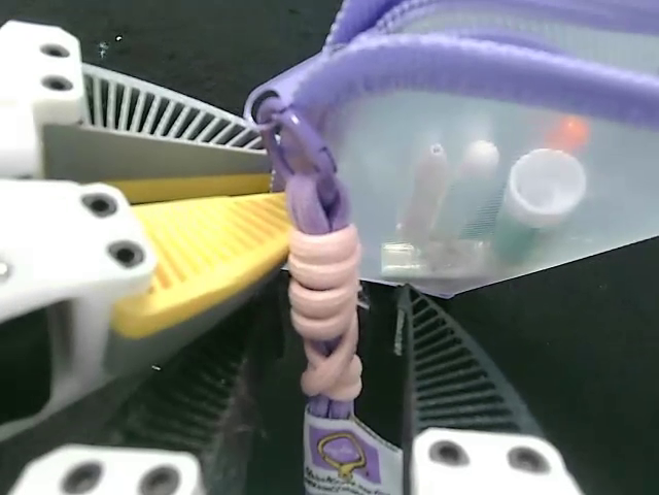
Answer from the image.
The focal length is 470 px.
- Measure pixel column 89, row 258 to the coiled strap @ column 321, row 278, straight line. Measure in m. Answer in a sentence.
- Measured in 3D, the distance from pixel column 89, row 258 to the coiled strap @ column 321, row 278 is 0.048 meters.
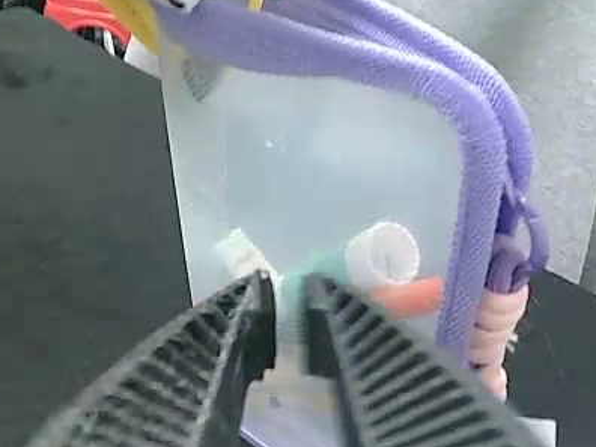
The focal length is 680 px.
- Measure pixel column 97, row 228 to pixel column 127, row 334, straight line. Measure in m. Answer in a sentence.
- Measured in 3D, the distance from pixel column 97, row 228 to pixel column 127, row 334 is 0.089 meters.
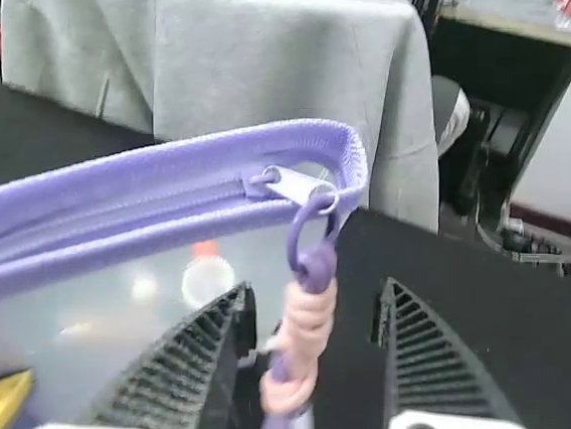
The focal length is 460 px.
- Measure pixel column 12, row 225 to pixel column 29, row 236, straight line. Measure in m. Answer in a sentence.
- Measured in 3D, the distance from pixel column 12, row 225 to pixel column 29, row 236 is 0.007 meters.
